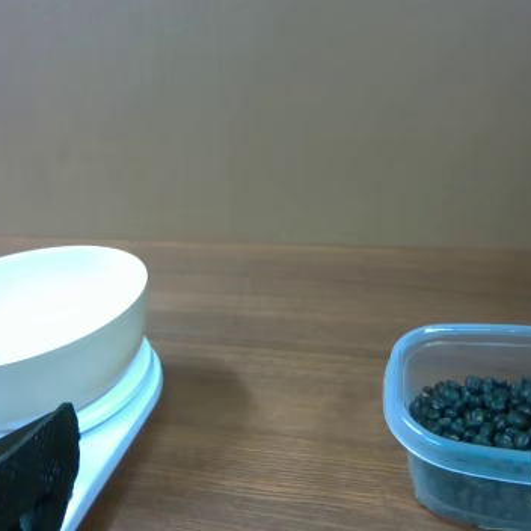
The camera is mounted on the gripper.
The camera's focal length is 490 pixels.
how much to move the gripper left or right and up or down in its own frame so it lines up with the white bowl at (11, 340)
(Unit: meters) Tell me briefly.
Move the gripper 0.246 m left and 0.149 m down.
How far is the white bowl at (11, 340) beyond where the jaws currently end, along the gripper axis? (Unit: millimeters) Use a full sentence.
Measured along the approach axis, the fingertips are short of the white bowl at (11, 340) by 252 mm.
